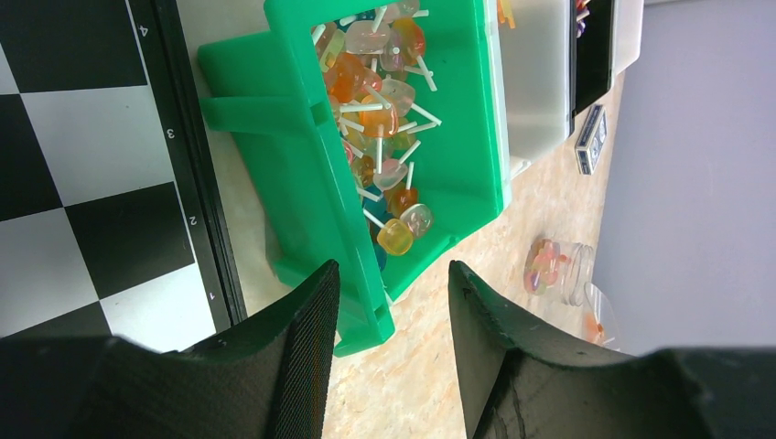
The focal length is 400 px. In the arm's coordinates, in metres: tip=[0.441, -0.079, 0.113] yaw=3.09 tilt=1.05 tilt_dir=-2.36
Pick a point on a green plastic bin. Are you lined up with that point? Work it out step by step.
Green plastic bin: pixel (267, 105)
Where the gripper would land if it went straight down: (364, 262)
Error right in the image ≈ -0.031 m
Error up in the image ≈ 0.059 m
Image right, in the arm's axes = (cos(yaw), sin(yaw)) = (cos(3.09), sin(3.09)) = (-0.999, 0.052)
Image up, in the arm's axes = (-sin(yaw), cos(yaw)) = (-0.052, -0.999)
Move = error right · image right + error up · image up = -0.031 · (-0.999, 0.052) + 0.059 · (-0.052, -0.999) = (0.028, -0.061) m
Goal = tip + move = (0.441, -0.079) + (0.028, -0.061) = (0.469, -0.140) m
Length of the move = √(0.028² + (-0.061)²) = 0.067 m
Lined up (within 0.02 m)? 0.067 ≥ 0.02, so no
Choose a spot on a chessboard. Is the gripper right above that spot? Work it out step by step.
Chessboard: pixel (117, 262)
Where the gripper would land if it went straight down: (364, 262)
Error right in the image ≈ -0.070 m
Error up in the image ≈ 0.003 m
Image right, in the arm's axes = (cos(yaw), sin(yaw)) = (cos(3.09), sin(3.09)) = (-0.999, 0.052)
Image up, in the arm's axes = (-sin(yaw), cos(yaw)) = (-0.052, -0.999)
Move = error right · image right + error up · image up = -0.070 · (-0.999, 0.052) + 0.003 · (-0.052, -0.999) = (0.070, -0.007) m
Goal = tip + move = (0.441, -0.079) + (0.070, -0.007) = (0.511, -0.086) m
Length of the move = √(0.070² + (-0.007)²) = 0.070 m
Lined up (within 0.02 m)? 0.070 ≥ 0.02, so no
